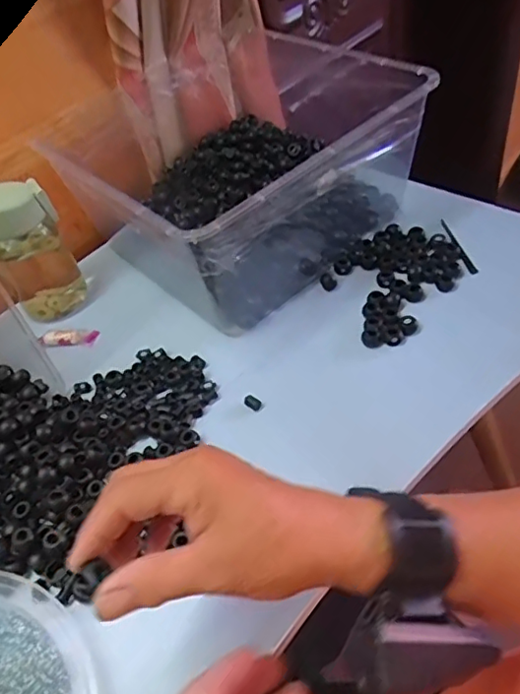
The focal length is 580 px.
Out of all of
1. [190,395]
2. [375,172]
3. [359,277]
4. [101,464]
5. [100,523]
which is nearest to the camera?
[100,523]

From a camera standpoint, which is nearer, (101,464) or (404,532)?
(404,532)

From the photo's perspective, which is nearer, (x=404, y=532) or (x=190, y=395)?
(x=404, y=532)

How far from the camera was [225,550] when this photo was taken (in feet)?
0.878

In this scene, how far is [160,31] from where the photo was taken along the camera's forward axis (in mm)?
648

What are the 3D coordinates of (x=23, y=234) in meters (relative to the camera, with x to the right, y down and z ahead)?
(-0.237, -0.112, 0.577)

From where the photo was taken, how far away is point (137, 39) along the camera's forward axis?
63.9 cm

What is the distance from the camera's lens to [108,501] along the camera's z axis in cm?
28.1

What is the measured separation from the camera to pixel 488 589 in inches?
11.72

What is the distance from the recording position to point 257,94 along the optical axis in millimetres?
778

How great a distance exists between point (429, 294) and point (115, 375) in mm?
310

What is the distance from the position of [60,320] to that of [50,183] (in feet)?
0.520

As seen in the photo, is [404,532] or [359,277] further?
[359,277]

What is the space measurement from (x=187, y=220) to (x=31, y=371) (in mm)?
240

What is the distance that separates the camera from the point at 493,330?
578mm

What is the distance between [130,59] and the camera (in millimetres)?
647

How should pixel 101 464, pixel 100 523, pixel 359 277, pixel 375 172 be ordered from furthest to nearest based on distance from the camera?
pixel 375 172 → pixel 359 277 → pixel 101 464 → pixel 100 523

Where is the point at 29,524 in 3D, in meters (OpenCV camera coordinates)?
(-0.177, 0.136, 0.440)

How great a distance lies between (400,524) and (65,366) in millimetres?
389

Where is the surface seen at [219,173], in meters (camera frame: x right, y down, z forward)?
(-0.048, -0.205, 0.686)

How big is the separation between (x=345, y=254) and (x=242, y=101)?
0.309 metres

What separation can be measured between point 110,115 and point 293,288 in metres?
0.309

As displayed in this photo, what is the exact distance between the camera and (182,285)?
0.629 metres
